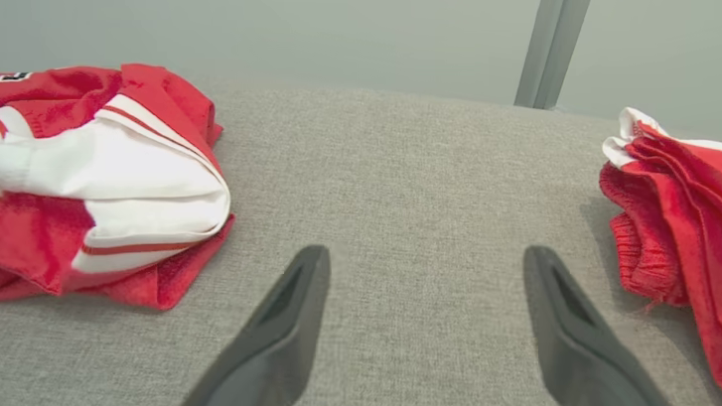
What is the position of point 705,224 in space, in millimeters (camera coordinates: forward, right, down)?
(192, 146, 9)

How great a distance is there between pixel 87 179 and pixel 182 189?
0.119 ft

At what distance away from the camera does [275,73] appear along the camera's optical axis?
0.75 metres

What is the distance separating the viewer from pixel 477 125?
374 mm

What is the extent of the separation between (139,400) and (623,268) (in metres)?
0.21

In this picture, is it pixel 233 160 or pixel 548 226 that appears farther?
pixel 233 160

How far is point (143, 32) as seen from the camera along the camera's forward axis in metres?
0.73

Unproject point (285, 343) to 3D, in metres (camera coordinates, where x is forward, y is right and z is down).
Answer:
(0.080, -0.012, 0.023)

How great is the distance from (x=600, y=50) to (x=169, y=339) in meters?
0.72

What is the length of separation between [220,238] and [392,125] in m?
0.17

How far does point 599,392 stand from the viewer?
0.222 feet

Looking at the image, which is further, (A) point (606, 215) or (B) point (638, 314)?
(A) point (606, 215)

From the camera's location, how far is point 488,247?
247mm

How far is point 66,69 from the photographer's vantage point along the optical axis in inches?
11.02

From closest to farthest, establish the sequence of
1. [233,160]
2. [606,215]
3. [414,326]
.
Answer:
[414,326] < [606,215] < [233,160]

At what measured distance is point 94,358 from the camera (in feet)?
0.62

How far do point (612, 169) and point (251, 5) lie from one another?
1.910 feet

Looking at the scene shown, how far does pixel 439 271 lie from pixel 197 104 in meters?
0.17

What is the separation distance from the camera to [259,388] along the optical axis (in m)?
0.07

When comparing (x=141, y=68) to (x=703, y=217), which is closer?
(x=703, y=217)

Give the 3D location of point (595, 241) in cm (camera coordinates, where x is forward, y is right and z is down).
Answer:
(25.5, 12.9, 2.1)

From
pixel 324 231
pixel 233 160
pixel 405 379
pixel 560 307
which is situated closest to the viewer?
pixel 560 307

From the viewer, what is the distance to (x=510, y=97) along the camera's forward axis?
74.3cm
